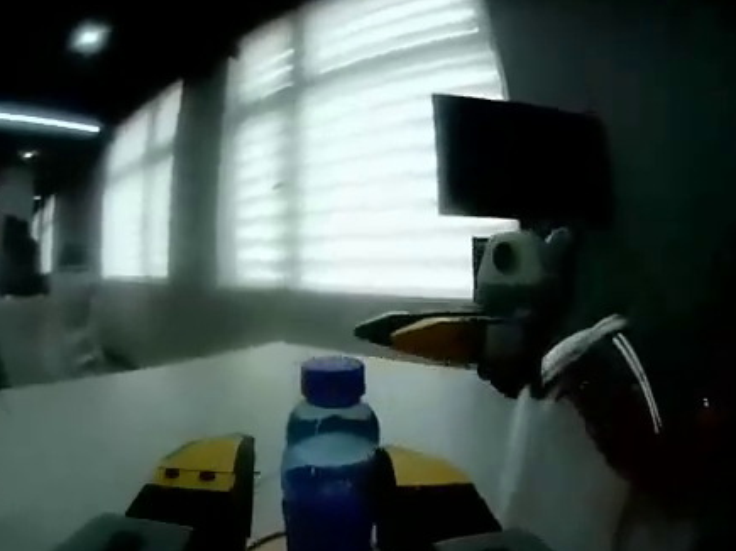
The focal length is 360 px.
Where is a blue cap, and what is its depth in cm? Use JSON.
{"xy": [332, 379], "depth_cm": 20.5}
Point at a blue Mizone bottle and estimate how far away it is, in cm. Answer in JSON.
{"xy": [332, 436], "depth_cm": 19.7}
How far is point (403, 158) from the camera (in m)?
1.525
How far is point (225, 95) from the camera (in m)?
2.212
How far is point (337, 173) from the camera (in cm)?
172.5
